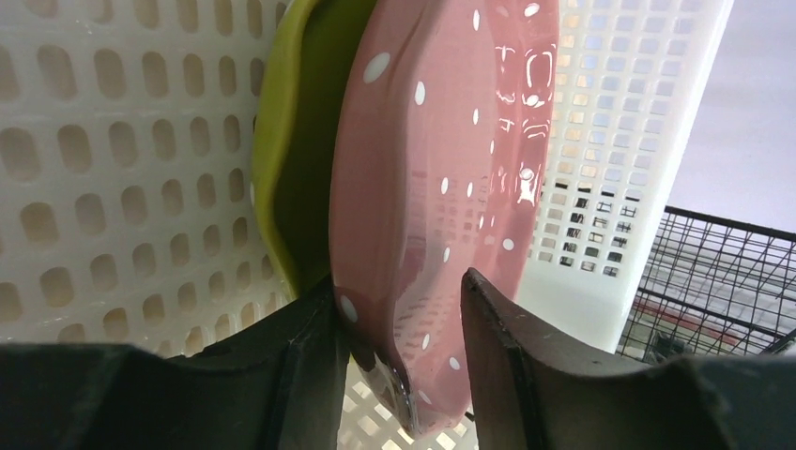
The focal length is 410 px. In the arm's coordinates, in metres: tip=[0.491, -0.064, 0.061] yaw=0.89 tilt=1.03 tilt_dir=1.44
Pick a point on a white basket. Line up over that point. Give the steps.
White basket: pixel (136, 266)
Going straight down, the gripper lands at: (404, 277)
Offset right in the picture: about -0.071 m
Offset up in the picture: about 0.025 m
Picture right, in the arm's axes = (cos(yaw), sin(yaw)) = (cos(0.89), sin(0.89)) = (0.629, 0.777)
Picture up, in the arm's axes = (-sin(yaw), cos(yaw)) = (-0.777, 0.629)
Move = offset right * picture right + offset up * picture up = -0.071 * (0.629, 0.777) + 0.025 * (-0.777, 0.629) = (-0.064, -0.039) m
Goal = tip + move = (0.491, -0.064) + (-0.064, -0.039) = (0.427, -0.103) m
Length of the move = sqrt((-0.064)^2 + (-0.039)^2) = 0.075 m
Lined up already (within 0.02 m)? 0.075 >= 0.02, so no
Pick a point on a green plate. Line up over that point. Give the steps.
Green plate: pixel (322, 27)
Going straight down, the gripper lands at: (404, 277)
Offset right in the picture: about -0.024 m
Offset up in the picture: about 0.082 m
Picture right, in the arm's axes = (cos(yaw), sin(yaw)) = (cos(0.89), sin(0.89)) = (0.629, 0.777)
Picture up, in the arm's axes = (-sin(yaw), cos(yaw)) = (-0.777, 0.629)
Move = offset right * picture right + offset up * picture up = -0.024 * (0.629, 0.777) + 0.082 * (-0.777, 0.629) = (-0.079, 0.033) m
Goal = tip + move = (0.491, -0.064) + (-0.079, 0.033) = (0.412, -0.031) m
Length of the move = sqrt((-0.079)^2 + 0.033^2) = 0.086 m
Lined up already (within 0.02 m)? 0.086 >= 0.02, so no
